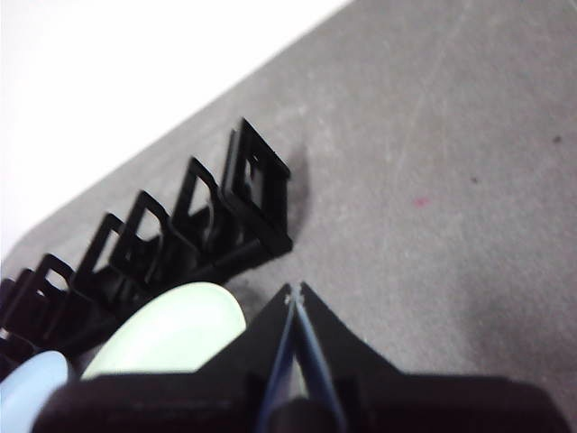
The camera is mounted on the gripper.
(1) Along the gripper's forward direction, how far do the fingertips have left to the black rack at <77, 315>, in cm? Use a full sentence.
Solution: The fingertips would draw level with the black rack at <77, 315> after a forward move of 28.9 centimetres.
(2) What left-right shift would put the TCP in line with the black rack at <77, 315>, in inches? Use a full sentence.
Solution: I need to move sideways to line up with the black rack at <77, 315>, and the move is 10.1 inches to the left.
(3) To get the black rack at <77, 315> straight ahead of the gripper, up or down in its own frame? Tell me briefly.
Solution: Move the gripper down.
